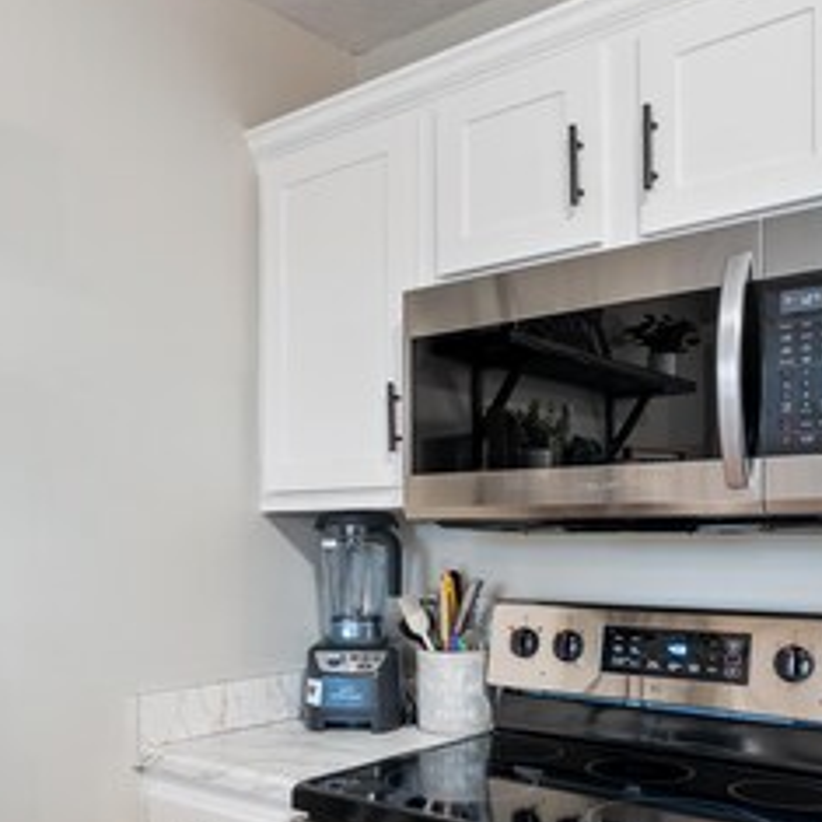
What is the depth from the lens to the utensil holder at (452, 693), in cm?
213.7
